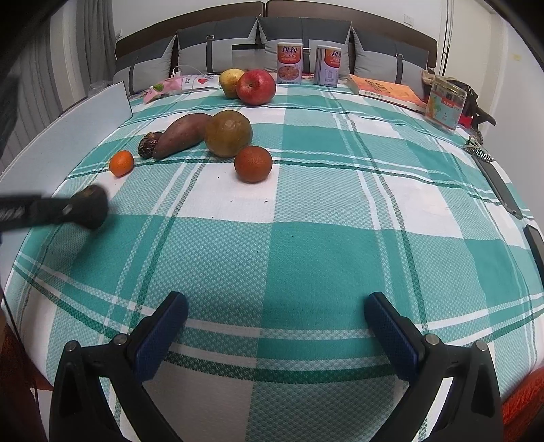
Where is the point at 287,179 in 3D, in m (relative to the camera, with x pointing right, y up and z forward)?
(0.010, 0.047, 0.176)

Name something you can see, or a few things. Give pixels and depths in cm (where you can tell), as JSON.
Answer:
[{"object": "white board", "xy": [61, 135]}, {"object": "book", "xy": [388, 90], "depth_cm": 40.4}, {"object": "small orange", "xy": [121, 163], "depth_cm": 17.9}, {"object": "greenish-brown round fruit", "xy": [228, 133], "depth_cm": 17.4}, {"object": "sweet potato", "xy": [183, 134], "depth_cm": 19.7}, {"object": "dark red-orange fruit", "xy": [253, 164], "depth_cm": 15.9}]

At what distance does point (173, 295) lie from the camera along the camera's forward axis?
0.097 metres

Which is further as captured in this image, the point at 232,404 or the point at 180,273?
the point at 180,273

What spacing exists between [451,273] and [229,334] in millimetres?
161

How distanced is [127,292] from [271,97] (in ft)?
1.119

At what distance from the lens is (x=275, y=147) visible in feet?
0.694

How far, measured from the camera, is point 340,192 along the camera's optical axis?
167 mm

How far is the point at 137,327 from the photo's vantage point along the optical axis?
0.068 metres

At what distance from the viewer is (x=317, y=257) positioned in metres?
0.128

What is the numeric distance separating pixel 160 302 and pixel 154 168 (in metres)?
0.155

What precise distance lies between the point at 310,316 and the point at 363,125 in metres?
0.286

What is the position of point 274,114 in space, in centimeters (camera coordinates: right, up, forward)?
(0.0, 18.0, 27.9)

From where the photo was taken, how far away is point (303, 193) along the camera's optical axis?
0.165 metres

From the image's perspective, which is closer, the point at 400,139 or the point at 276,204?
the point at 276,204

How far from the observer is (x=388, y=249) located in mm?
131

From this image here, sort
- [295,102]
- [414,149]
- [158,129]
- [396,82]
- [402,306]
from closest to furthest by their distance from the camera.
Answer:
[402,306] < [414,149] < [158,129] < [295,102] < [396,82]

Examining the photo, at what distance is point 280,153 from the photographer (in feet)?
0.668
